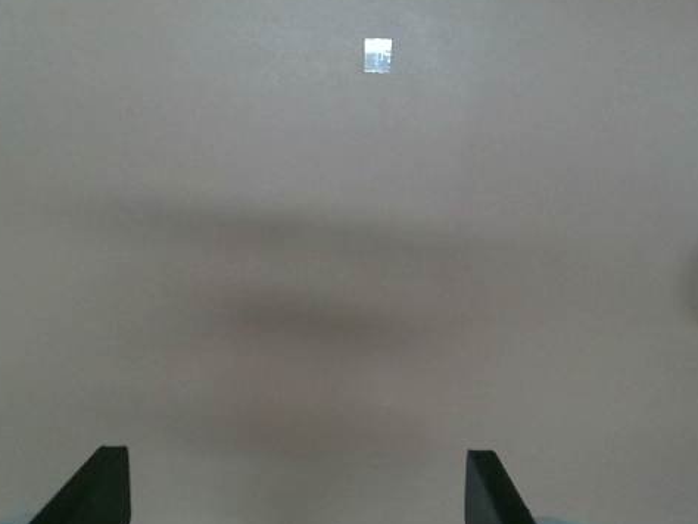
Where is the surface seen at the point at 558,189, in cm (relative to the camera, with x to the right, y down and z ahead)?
(20.3, -7.1, 55.4)

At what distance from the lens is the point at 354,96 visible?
52.5 cm

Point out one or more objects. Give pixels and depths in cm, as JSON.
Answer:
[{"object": "small pale tag", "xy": [376, 58], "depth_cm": 51.6}]

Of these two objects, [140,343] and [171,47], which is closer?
[171,47]

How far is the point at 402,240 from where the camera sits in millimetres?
563

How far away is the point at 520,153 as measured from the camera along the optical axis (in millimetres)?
543

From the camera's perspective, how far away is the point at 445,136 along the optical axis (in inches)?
21.14

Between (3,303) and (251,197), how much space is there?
277mm

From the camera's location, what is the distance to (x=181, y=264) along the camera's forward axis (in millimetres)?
563

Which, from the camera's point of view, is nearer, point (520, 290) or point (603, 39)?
point (603, 39)

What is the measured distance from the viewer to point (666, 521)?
25.97 inches

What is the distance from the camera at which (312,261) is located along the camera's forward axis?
0.566m

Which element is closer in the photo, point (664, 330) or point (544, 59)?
point (544, 59)

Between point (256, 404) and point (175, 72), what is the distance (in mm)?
342

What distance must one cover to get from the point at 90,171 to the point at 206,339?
0.657 feet

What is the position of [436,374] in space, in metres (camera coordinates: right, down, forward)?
(0.091, 0.117, 0.602)

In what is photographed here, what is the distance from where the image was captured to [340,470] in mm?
630

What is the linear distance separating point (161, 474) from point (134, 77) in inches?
16.50
